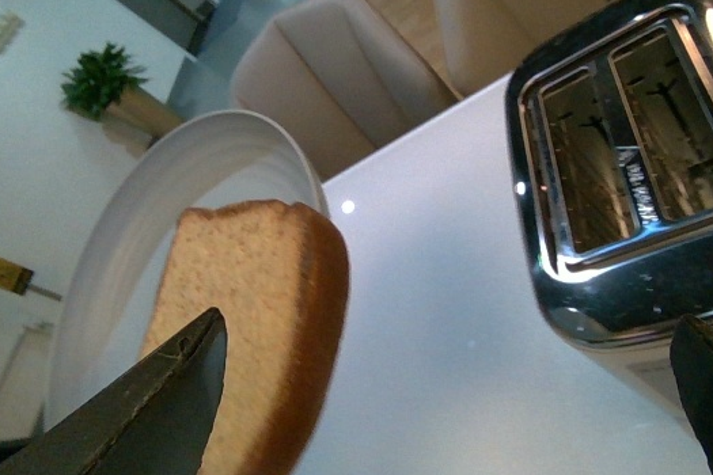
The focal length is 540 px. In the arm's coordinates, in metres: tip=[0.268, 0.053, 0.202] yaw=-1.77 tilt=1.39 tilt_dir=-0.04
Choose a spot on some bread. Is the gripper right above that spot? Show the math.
Bread: pixel (261, 339)
Going straight down, the gripper lands: below the image
Gap right in the image ≈ -0.086 m
Gap up in the image ≈ 0.041 m
Image right, in the arm's axes = (cos(yaw), sin(yaw)) = (cos(-1.77), sin(-1.77)) = (-0.198, -0.980)
Image up, in the arm's axes = (-sin(yaw), cos(yaw)) = (0.980, -0.198)
Move = gap right × image right + gap up × image up = -0.086 × (-0.198, -0.980) + 0.041 × (0.980, -0.198) = (0.057, 0.076) m
Target = tip + move = (0.268, 0.053) + (0.057, 0.076) = (0.325, 0.129) m
Length of the move = √(0.057² + 0.076²) = 0.095 m
Lined up (within 0.02 m)? 0.095 ≥ 0.02, so no
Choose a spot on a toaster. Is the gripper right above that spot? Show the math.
Toaster: pixel (667, 189)
Going straight down, the gripper lands: below the image
Gap right in the image ≈ 0.031 m
Gap up in the image ≈ 0.169 m
Image right, in the arm's axes = (cos(yaw), sin(yaw)) = (cos(-1.77), sin(-1.77)) = (-0.198, -0.980)
Image up, in the arm's axes = (-sin(yaw), cos(yaw)) = (0.980, -0.198)
Move = gap right × image right + gap up × image up = 0.031 × (-0.198, -0.980) + 0.169 × (0.980, -0.198) = (0.159, -0.064) m
Target = tip + move = (0.268, 0.053) + (0.159, -0.064) = (0.427, -0.011) m
Length of the move = √(0.159² + (-0.064)²) = 0.171 m
Lined up (within 0.02 m)? 0.171 ≥ 0.02, so no
